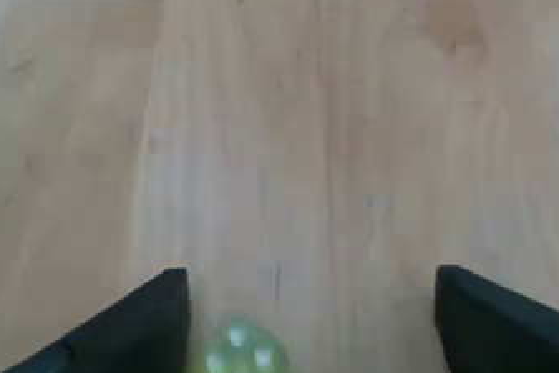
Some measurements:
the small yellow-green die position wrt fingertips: Left 1 cm, down 0 cm, back 2 cm
